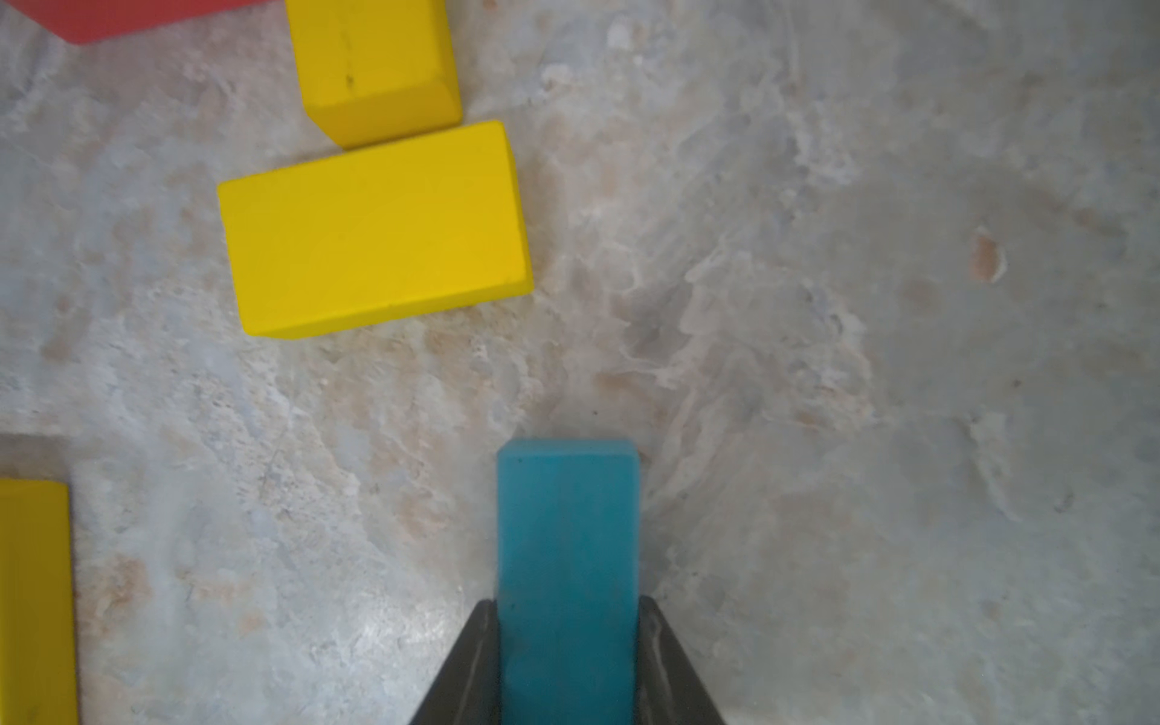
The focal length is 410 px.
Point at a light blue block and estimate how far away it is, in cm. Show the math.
Location: (570, 484)
Endpoints: (498, 582), (638, 582)
Span in pixels = 638 − 498 = 140 px
Real span ≈ 2.8 cm
Distance from the camera = focal length × real span / span in pixels = 410 × 2.8 / 140 = 8.2 cm
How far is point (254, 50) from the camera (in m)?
0.098
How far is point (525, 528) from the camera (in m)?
0.083
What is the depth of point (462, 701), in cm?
6.5
